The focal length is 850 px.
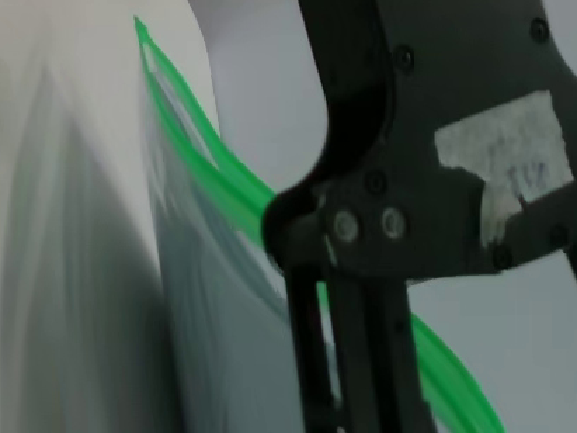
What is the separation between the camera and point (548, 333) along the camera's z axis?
0.491 m

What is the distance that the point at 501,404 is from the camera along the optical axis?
1.566 feet

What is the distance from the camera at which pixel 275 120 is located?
27.34 inches

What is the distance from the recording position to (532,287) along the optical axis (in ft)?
1.680

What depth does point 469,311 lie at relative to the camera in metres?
0.516

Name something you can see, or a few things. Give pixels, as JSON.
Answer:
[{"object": "zipper", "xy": [211, 167]}]
